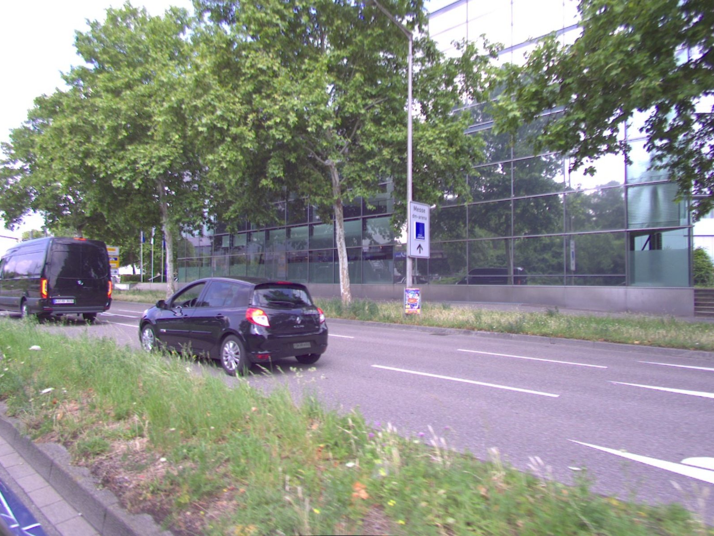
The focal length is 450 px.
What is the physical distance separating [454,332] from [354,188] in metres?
6.42

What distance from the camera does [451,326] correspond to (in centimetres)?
1377

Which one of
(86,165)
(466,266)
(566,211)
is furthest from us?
(466,266)

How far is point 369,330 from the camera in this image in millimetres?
4801

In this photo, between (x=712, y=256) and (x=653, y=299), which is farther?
(x=653, y=299)

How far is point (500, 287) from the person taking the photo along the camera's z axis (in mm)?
23637

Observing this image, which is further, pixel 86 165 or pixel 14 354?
pixel 86 165

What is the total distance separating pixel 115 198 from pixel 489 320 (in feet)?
73.0

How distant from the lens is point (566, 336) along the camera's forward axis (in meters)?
11.7

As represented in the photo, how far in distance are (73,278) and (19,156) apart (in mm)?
30596

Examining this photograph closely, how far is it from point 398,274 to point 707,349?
38.6m

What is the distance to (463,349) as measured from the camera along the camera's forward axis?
1053cm

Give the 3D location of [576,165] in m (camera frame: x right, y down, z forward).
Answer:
(13.96, -6.34, 28.58)

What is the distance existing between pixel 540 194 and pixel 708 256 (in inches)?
397

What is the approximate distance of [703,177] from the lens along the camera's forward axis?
18.3 metres

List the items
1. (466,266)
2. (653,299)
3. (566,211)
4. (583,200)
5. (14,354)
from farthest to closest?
1. (466,266)
2. (566,211)
3. (583,200)
4. (653,299)
5. (14,354)

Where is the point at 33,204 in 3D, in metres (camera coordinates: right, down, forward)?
(-24.80, -4.72, 33.59)

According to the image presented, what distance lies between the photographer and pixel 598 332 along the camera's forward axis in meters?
12.2

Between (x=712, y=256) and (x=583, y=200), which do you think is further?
(x=583, y=200)

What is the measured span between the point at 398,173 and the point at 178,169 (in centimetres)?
1051

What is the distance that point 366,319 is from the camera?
492 centimetres

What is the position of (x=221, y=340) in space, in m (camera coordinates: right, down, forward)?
(-2.05, 1.07, 6.69)

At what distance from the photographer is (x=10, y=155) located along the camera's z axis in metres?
33.6
